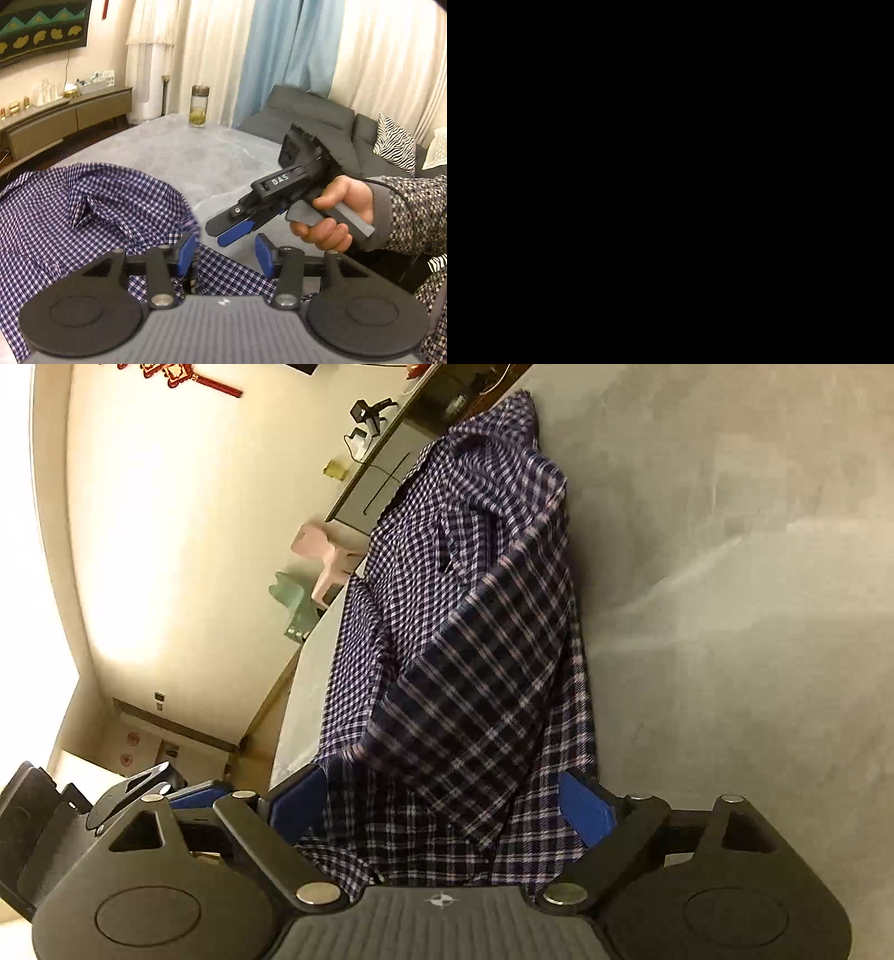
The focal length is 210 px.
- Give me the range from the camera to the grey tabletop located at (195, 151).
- 0.60 metres
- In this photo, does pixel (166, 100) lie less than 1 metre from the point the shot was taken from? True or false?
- False
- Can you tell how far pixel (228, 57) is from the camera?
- 1.68 metres
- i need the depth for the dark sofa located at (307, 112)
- 1.42 metres
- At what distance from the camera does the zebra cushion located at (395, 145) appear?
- 1.06 metres
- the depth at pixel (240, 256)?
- 0.33 metres
